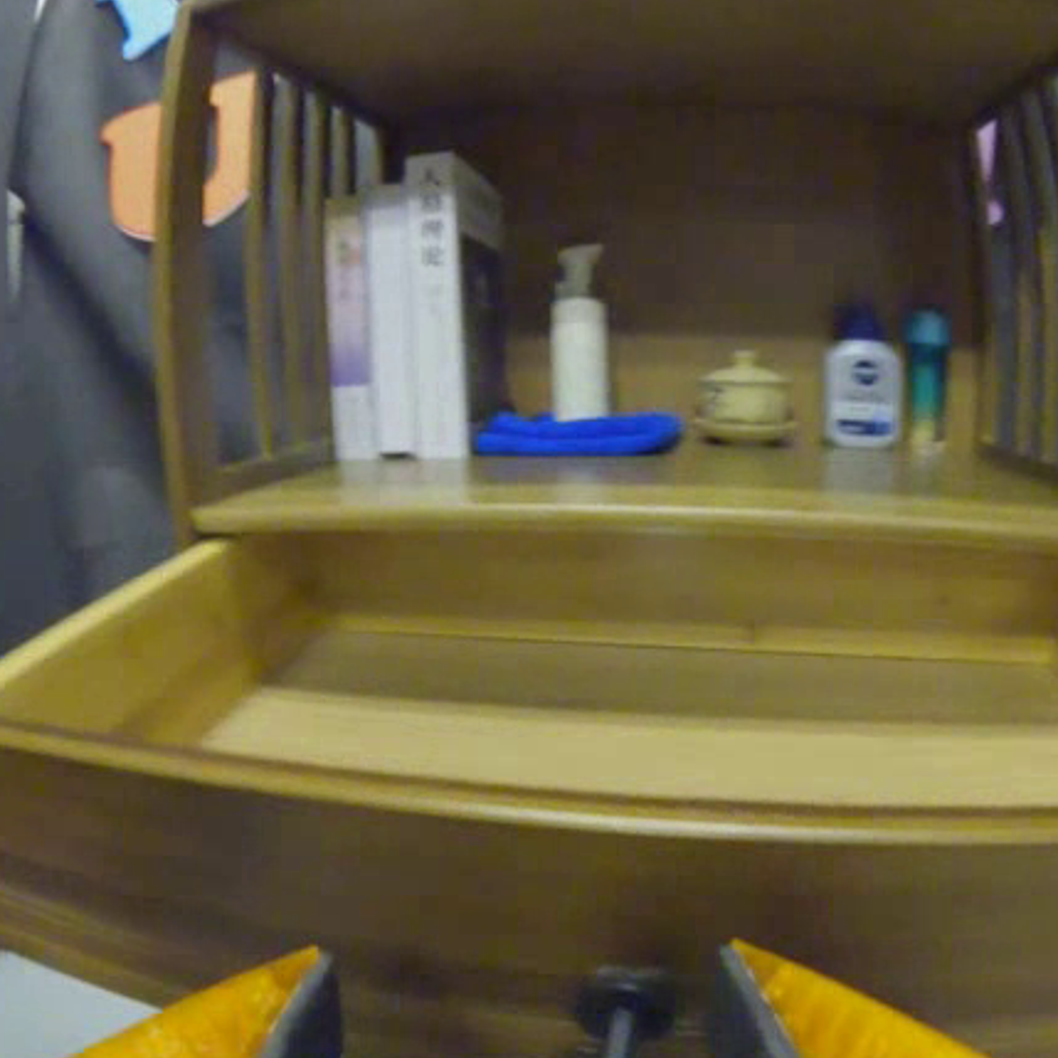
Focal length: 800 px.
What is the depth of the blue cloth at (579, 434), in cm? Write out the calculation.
True size ≈ 15.3 cm
Edges: (474, 436), (679, 433)
Size in pixels = √((679 − 474)² + (436 − 433)²) = 205 px
Distance = focal length × true size ÷ size in pixels = 800 × 15.3 ÷ 205 = 59.7 cm
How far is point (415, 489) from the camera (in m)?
0.442
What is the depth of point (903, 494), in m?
0.424
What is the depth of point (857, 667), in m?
0.460
